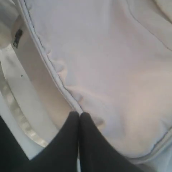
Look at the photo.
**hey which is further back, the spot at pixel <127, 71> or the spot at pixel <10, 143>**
The spot at pixel <10, 143> is the more distant one.

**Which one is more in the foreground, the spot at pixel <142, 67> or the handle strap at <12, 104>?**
It's the spot at pixel <142, 67>.

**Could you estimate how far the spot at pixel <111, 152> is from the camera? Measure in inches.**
Looks like 3.0 inches.

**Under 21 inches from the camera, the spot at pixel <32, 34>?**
yes

